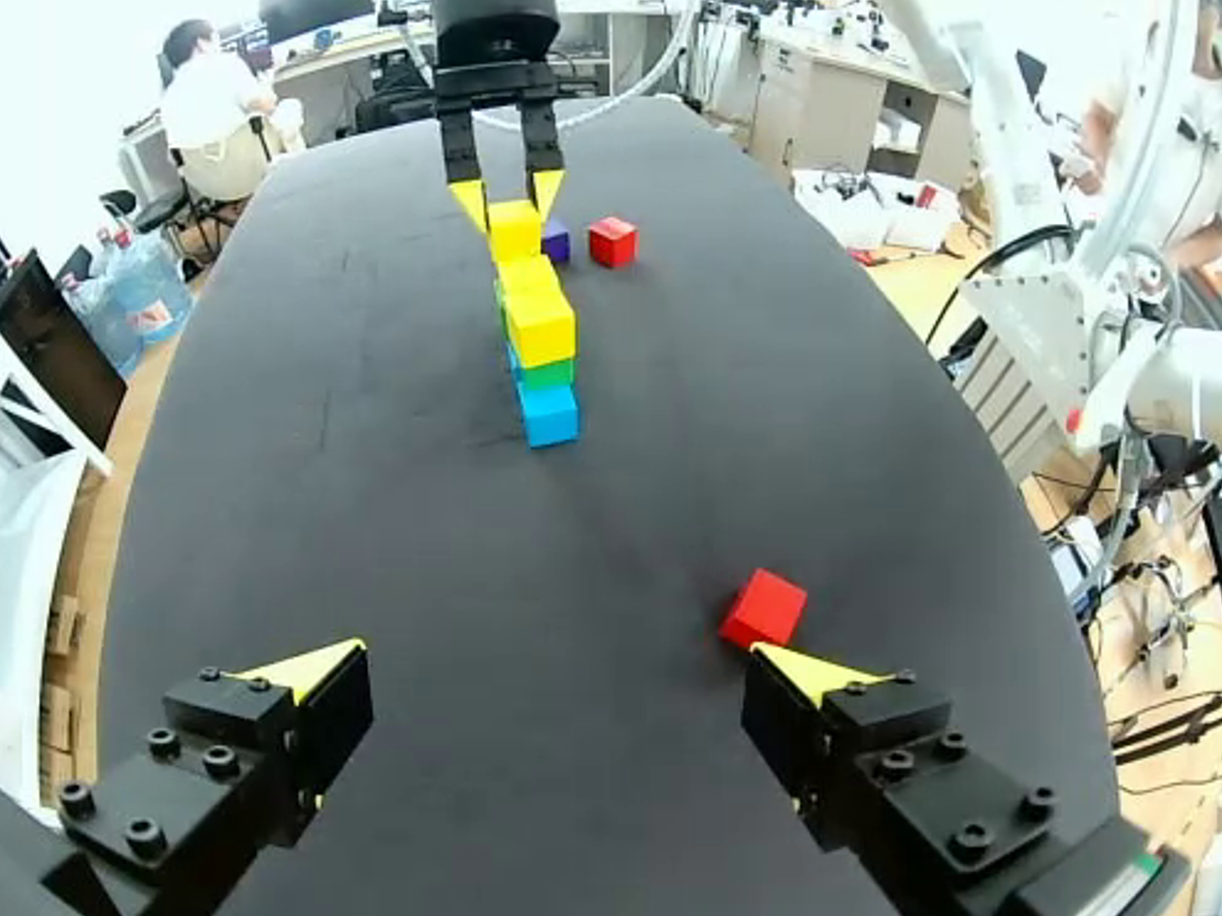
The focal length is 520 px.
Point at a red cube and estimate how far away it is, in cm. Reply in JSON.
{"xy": [764, 616], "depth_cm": 22.7}
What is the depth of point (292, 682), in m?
0.090
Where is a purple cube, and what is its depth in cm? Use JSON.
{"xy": [556, 240], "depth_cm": 41.2}
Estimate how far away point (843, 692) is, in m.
0.074
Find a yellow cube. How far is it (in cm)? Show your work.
Position in the image: (539, 314)
Opposite edges: (538, 292), (545, 363)
Span in pixels = sqrt((545 - 538)^2 + (363 - 292)^2) = 71 px
Real span: about 3.9 cm
Distance = focal length * real span / span in pixels = 520 * 3.9 / 71 = 28.6 cm
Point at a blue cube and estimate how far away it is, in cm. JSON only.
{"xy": [549, 411], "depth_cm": 30.1}
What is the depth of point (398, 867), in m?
0.186
